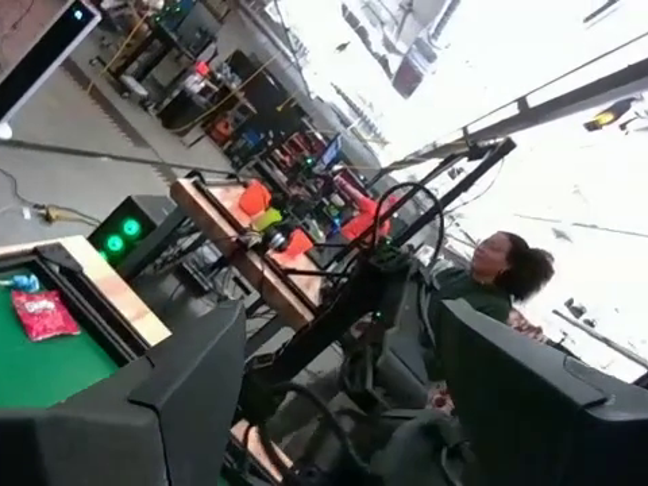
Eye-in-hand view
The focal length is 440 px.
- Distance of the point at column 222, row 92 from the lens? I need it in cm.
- about 531.1 centimeters
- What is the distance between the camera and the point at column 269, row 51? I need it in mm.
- about 5153 millimeters
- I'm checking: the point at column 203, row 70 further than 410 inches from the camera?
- no
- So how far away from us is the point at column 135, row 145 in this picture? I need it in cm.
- about 448.0 centimeters
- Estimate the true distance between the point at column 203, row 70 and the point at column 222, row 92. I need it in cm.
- about 32.8 centimeters
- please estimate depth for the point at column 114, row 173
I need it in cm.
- about 351.6 centimeters
